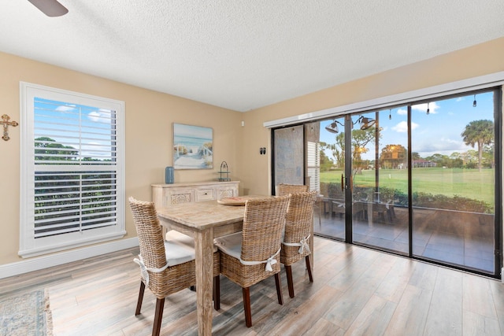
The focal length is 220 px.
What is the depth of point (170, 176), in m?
3.775
